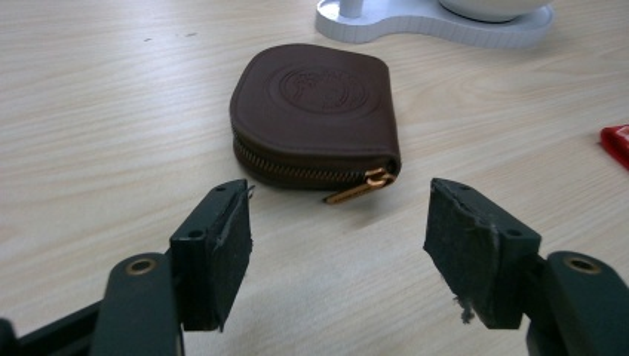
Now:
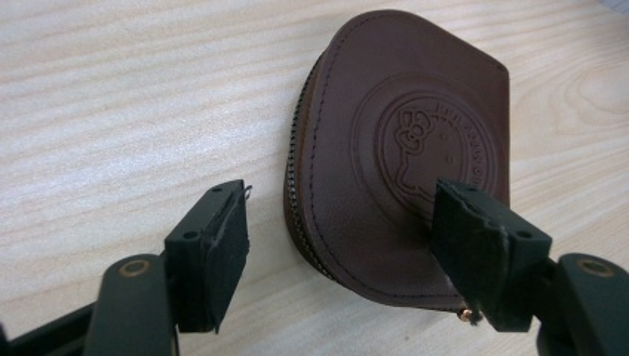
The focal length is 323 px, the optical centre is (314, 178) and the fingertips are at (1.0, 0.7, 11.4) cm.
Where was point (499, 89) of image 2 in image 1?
[375, 66]
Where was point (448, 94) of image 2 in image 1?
[334, 66]
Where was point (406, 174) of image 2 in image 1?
[306, 98]
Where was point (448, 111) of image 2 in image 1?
[334, 72]
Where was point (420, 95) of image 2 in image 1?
[311, 67]
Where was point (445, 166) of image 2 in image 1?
[332, 92]
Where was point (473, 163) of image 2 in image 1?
[354, 91]
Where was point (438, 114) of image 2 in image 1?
[326, 73]
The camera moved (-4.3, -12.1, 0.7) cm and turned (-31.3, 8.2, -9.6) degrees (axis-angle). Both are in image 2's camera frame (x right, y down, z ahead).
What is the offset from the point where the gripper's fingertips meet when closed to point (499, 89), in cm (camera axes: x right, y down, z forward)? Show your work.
Match in image 1: (375, 66)
Lens distortion: small
With the camera's turn undone = (375, 66) rotated by (31.3, -8.2, 9.6) degrees = (388, -187)
Parallax in y = -187 - 89 = -276 px
Pixels from centre = -187 - 178 = -365 px
Depth = (focal length * move down - pixels from centre * move ahead) / parallax = (323 * (-12.1) - (-365) * 0.7) / (-276) = (-3908.3 - (-255.5)) / (-276) = -3652.8 / (-276) = 13.2 cm
Right of the camera = (x - centre x) * depth / focal length = (499 - 314) * 13.2 / 323 = 7.6 cm
Down from the camera = (y - centre y) * depth / focal length = (89 - 178) * 13.2 / 323 = -3.6 cm
Offset = (right, down, depth) - fingertips = (7.6, -3.6, 13.2) - (1.0, 0.7, 11.4) = (6.6, -4.3, 1.8) cm
Between the fingers? no
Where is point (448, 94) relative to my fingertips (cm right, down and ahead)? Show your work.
Match in image 1: (334, 66)
Lens distortion: small
With the camera's turn undone = (334, 66) rotated by (31.3, -8.2, 9.6) degrees = (332, -206)
Parallax in y = -206 - 94 = -300 px
Pixels from centre = -206 - 178 = -384 px
Depth = (focal length * move down - pixels from centre * move ahead) / parallax = (323 * (-12.1) - (-384) * 0.7) / (-300) = (-3908.3 - (-268.8)) / (-300) = -3639.5 / (-300) = 12.1 cm
Right of the camera = (x - centre x) * depth / focal length = (448 - 314) * 12.1 / 323 = 5.0 cm
Down from the camera = (y - centre y) * depth / focal length = (94 - 178) * 12.1 / 323 = -3.1 cm
Offset = (right, down, depth) - fingertips = (5.0, -3.1, 12.1) - (1.0, 0.7, 11.4) = (4.0, -3.8, 0.7) cm
Between the fingers? no
